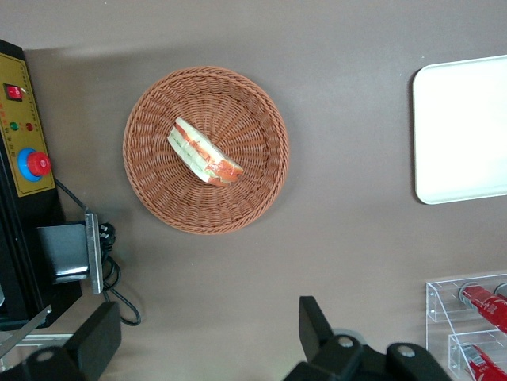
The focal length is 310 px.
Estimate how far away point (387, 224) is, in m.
0.63
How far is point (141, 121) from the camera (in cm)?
54.1
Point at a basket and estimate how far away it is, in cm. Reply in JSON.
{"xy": [151, 190], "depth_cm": 56.9}
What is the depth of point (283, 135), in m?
0.54
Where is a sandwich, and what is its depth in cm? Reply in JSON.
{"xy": [204, 153], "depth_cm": 48.6}
